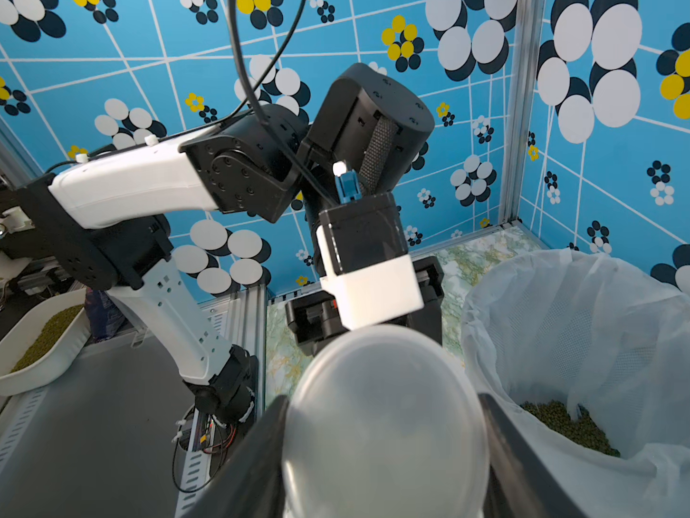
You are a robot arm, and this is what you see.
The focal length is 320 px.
The bucket located at [614, 307] is at a depth of 386 mm.
In the photo, the bucket located at [614, 307] is found to the right of the gripper.
